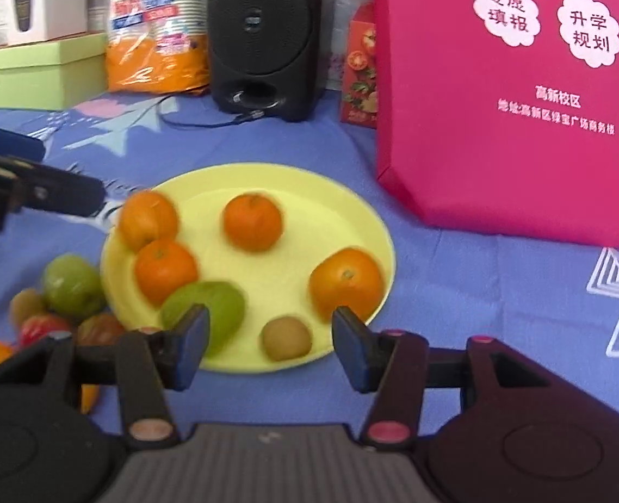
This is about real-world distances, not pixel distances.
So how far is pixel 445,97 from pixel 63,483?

31.8 centimeters

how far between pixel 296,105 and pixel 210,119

10.1 centimeters

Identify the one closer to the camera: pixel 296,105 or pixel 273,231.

Pixel 273,231

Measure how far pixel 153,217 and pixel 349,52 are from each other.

28.1 centimeters

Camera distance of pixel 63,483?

4.1 centimeters

